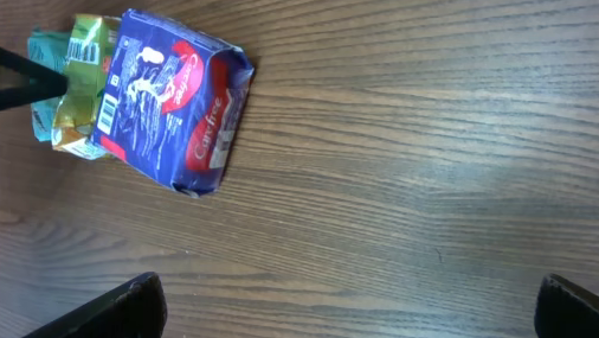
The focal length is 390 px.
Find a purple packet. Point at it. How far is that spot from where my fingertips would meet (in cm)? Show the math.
Where the fingertips would meet: at (347, 294), depth ≈ 9.5 cm
Purple packet: at (179, 77), depth ≈ 30.1 cm
Forward = object depth - fingertip depth = 30.1 - 9.5 = 20.6 cm
Right of the fingertips ≈ -13.3 cm
Down from the fingertips ≈ -9.4 cm
Straight-line distance = sqrt(forward^2 + right^2 + down^2) = sqrt(20.6^2 + (-13.3)^2 + (-9.4)^2) = 26.3 cm
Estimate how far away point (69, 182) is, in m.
0.44
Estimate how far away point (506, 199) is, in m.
0.27
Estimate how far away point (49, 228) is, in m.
0.45
